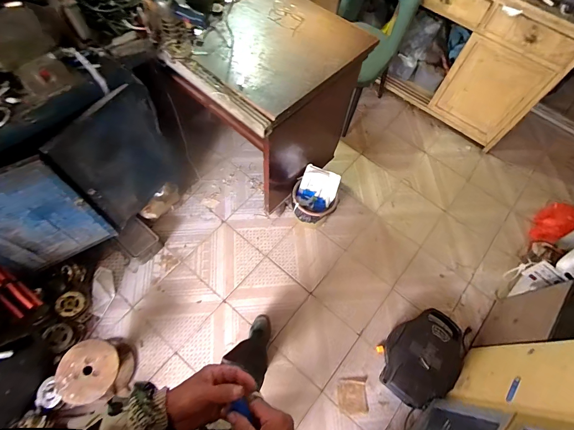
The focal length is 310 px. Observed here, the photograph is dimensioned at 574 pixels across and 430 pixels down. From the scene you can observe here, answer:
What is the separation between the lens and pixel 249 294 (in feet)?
5.039

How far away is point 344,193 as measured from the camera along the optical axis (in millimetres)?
1786

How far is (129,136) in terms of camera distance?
3.878ft

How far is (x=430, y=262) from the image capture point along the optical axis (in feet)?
5.478

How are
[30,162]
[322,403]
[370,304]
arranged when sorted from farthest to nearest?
[370,304] → [322,403] → [30,162]

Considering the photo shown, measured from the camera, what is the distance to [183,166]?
1600 millimetres

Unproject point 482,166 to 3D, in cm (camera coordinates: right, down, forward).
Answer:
(123.3, -30.5, 196.3)

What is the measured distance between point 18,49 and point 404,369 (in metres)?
1.732

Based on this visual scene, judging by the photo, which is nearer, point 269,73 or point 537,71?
point 269,73

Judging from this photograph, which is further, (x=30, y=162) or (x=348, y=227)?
(x=348, y=227)

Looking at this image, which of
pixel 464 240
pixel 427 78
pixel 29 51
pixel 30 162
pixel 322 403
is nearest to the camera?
pixel 29 51

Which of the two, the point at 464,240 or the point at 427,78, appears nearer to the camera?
the point at 464,240

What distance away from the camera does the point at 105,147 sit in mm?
1118

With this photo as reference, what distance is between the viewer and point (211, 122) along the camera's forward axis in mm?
1802

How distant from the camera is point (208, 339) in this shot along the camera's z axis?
4.763ft

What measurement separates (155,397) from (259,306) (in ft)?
3.508

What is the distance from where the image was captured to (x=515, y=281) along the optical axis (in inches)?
65.06

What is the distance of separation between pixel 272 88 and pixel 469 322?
145.6 centimetres

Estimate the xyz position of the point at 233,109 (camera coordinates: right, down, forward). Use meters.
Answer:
(-0.176, -0.346, 1.027)

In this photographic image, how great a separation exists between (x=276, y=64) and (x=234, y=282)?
1.006 metres

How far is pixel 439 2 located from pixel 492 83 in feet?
1.752

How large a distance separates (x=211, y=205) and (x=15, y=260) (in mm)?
847

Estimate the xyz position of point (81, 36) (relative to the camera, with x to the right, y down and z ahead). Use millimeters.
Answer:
(-585, -507, 889)
